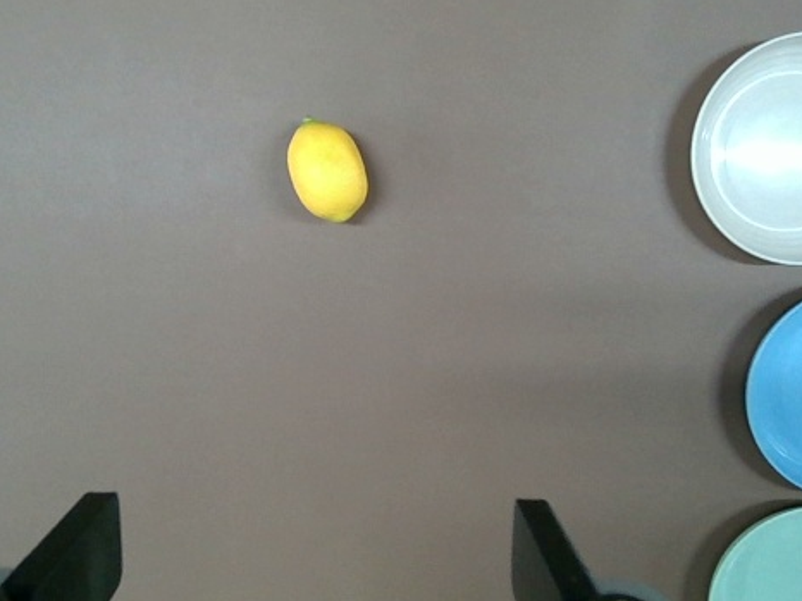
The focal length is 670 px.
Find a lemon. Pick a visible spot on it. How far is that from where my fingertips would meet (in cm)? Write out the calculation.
Where the fingertips would meet: pixel (318, 531), depth ≈ 16.4 cm
Lemon: pixel (326, 164), depth ≈ 53.3 cm
Ahead = object depth - fingertip depth = 53.3 - 16.4 = 36.9 cm
Right of the fingertips ≈ -1.7 cm
Down from the fingertips ≈ -15.4 cm
Straight-line distance = √(ahead² + right² + down²) = √(36.9² + (-1.7)² + (-15.4)²) = 40.0 cm
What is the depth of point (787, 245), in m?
0.586
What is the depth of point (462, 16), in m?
0.586
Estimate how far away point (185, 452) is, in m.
0.630
